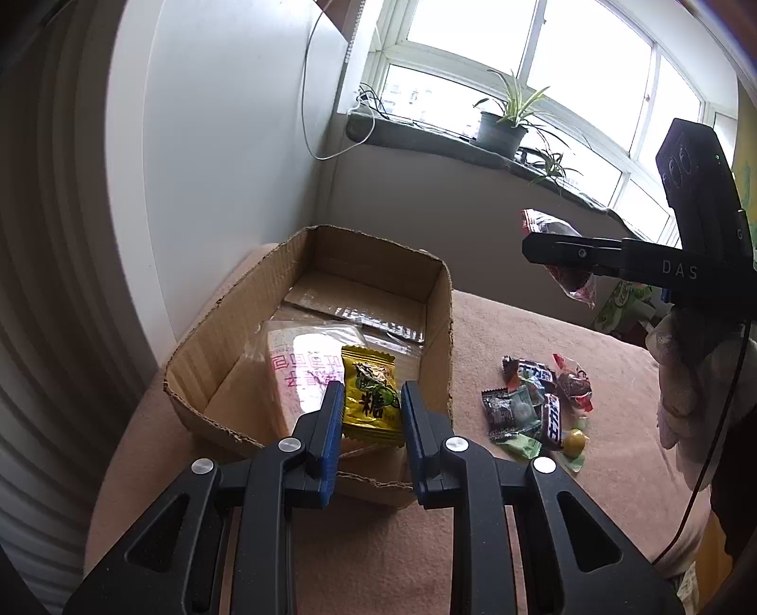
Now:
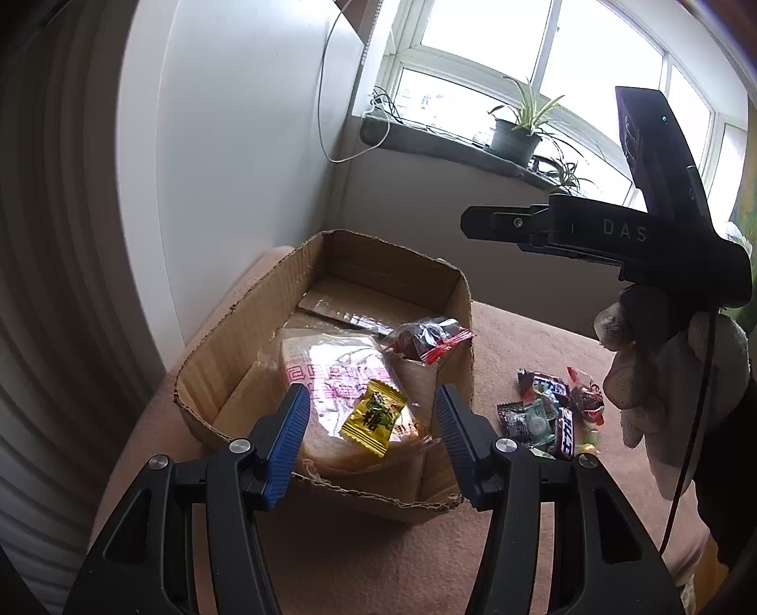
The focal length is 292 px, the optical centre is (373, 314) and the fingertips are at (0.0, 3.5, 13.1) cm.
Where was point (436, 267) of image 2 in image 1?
[419, 258]
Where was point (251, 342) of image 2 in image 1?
[238, 335]
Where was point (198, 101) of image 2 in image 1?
[180, 106]
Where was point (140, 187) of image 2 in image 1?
[126, 189]
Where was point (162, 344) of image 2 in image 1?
[154, 340]
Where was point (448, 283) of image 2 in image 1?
[430, 273]
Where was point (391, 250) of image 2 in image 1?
[374, 243]
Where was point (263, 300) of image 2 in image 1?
[248, 294]
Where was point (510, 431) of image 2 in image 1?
[495, 417]
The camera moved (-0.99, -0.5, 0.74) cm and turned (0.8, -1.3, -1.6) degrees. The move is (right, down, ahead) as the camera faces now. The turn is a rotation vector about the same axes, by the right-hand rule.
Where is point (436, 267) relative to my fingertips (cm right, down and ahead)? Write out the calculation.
In image 1: (419, 258)
Lens distortion: small
With the camera's turn undone = (419, 258) rotated by (-0.8, 1.3, 1.6) degrees = (427, 263)
Shift in x = 427 - 436 = -9 px, too small to triangulate
Depth by eye ≈ 32.0 cm
Right of the camera ≈ 7.2 cm
Down from the camera ≈ -5.4 cm
From the fingertips = (right, down, depth) - fingertips = (7.2, -5.4, 32.0) - (0.0, 3.5, 13.1) = (7.2, -8.9, 18.9) cm
Between the fingers? no
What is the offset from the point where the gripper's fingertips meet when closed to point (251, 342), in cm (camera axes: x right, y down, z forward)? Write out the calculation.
In image 1: (238, 335)
Lens distortion: small
With the camera's turn undone = (238, 335) rotated by (-0.8, 1.3, 1.6) degrees = (245, 335)
Shift in y = 335 - 342 = -7 px, too small to triangulate
Depth by eye ≈ 21.8 cm
Right of the camera ≈ -9.7 cm
Down from the camera ≈ 2.2 cm
From the fingertips = (right, down, depth) - fingertips = (-9.7, 2.2, 21.8) - (0.0, 3.5, 13.1) = (-9.7, -1.3, 8.7) cm
Between the fingers? no
